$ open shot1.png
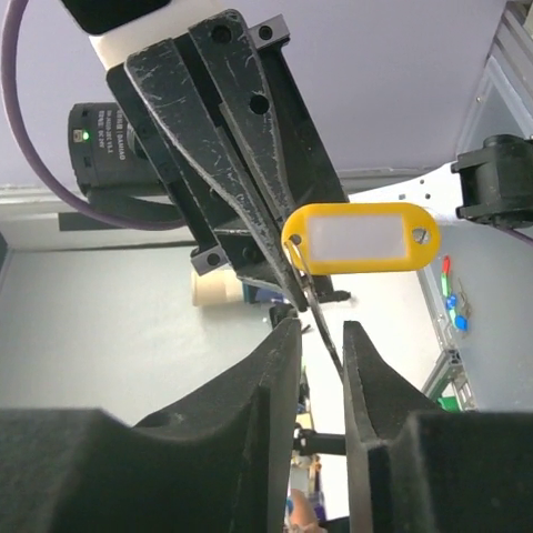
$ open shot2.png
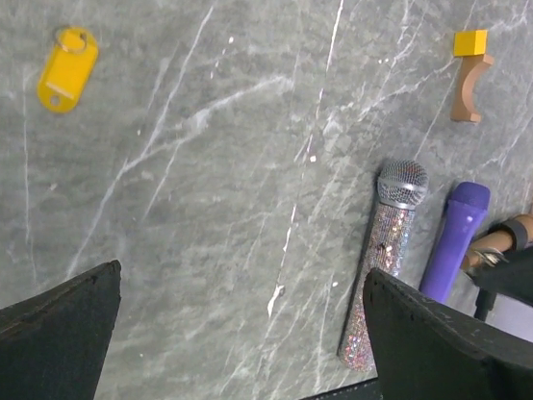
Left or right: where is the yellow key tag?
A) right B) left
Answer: B
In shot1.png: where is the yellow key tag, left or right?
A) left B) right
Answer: B
